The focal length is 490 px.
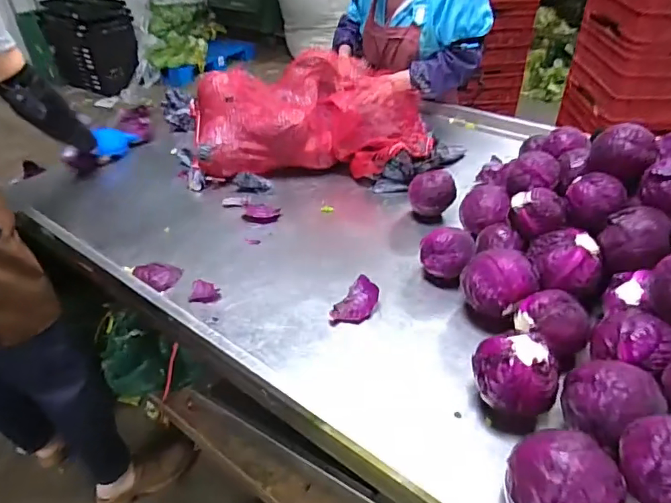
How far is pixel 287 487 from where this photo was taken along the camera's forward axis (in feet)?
3.179

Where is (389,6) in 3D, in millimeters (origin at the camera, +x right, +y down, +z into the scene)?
(152, -696, 1396)

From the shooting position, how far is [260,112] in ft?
4.012

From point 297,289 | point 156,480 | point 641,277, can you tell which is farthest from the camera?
point 156,480

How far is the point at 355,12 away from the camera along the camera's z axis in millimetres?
1516

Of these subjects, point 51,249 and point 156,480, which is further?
point 156,480

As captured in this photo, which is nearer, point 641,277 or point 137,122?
point 641,277

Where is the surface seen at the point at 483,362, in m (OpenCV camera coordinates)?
(0.196, 0.147, 0.655)

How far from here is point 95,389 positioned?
116.8 centimetres

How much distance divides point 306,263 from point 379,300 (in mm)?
170

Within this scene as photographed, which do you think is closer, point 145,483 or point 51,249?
point 51,249

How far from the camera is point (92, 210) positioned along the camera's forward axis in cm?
109.8

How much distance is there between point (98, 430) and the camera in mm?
1218

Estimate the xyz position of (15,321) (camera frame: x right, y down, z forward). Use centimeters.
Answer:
(-65.9, 14.4, 99.5)

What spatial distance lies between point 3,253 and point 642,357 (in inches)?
41.97

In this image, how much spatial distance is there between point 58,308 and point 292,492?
24.90 inches

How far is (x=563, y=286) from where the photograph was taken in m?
0.796

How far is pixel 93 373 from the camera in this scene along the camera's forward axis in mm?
1148

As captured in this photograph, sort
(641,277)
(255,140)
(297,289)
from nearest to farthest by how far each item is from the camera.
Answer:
(641,277)
(297,289)
(255,140)

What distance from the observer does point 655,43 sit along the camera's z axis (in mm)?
1680

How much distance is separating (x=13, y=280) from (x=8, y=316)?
0.283ft

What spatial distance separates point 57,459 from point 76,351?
0.496 meters

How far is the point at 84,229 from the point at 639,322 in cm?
102.3
